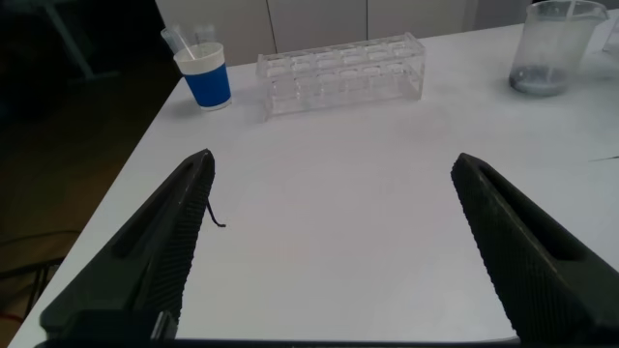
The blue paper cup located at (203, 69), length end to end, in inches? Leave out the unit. 4.0
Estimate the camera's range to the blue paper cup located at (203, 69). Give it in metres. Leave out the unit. 0.476
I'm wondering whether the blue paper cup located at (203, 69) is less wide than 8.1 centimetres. yes
